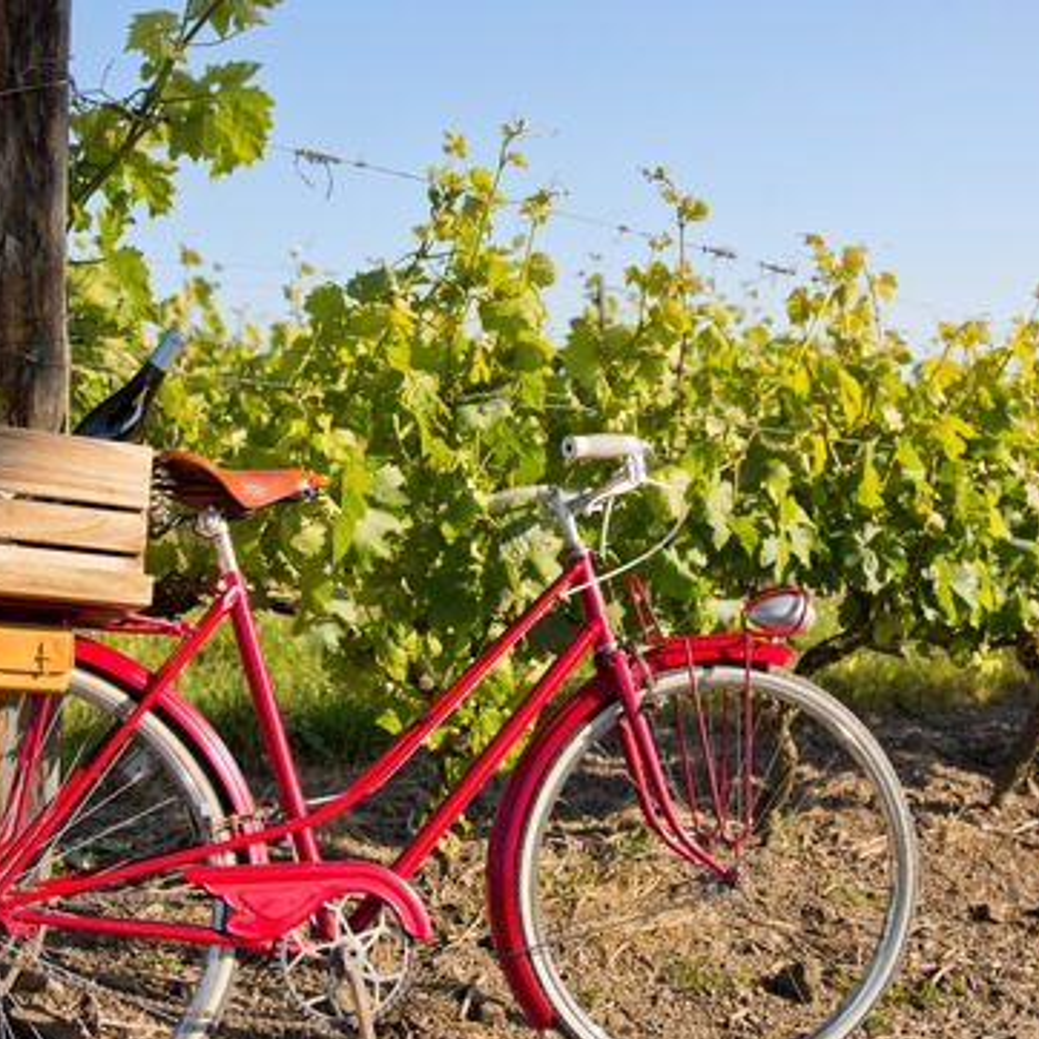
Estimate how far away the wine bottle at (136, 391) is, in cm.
250.4
